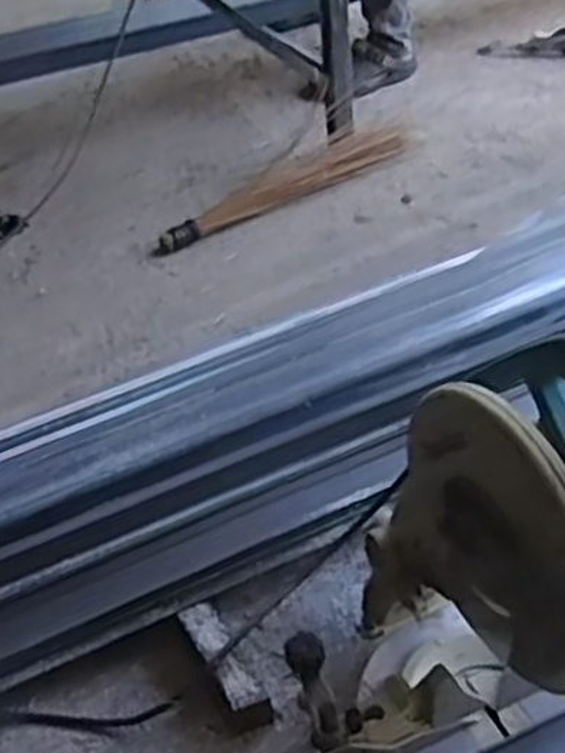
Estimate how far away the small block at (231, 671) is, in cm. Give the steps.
Edge pixels: (195, 605), (259, 728)
True size: about 16.3 cm
Size in pixels = sqrt((259 - 195)^2 + (728 - 605)^2) = 139 px
Focal length: about 910 px
Depth = focal length * true size / size in pixels = 910 * 16.3 / 139 = 106.7 cm
